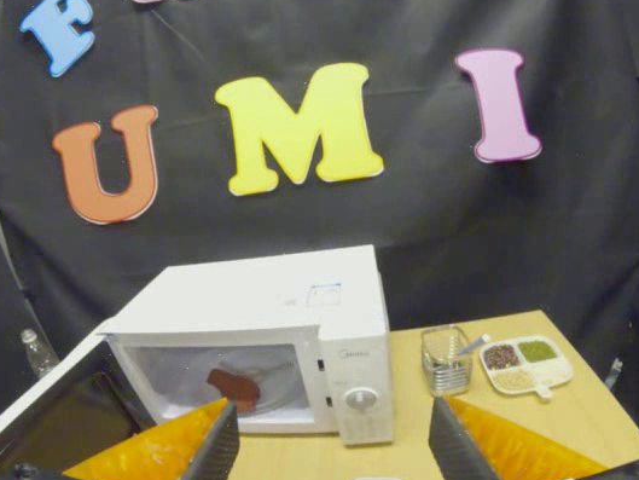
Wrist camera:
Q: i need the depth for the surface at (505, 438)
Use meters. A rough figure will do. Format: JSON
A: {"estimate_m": 0.10}
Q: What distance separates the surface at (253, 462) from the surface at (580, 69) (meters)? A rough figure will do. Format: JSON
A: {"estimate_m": 1.19}
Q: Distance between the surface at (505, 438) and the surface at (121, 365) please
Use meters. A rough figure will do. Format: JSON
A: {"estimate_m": 0.56}
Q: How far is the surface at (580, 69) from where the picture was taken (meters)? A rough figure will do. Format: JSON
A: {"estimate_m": 0.71}
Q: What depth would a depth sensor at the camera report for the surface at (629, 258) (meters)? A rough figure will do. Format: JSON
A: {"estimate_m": 0.82}
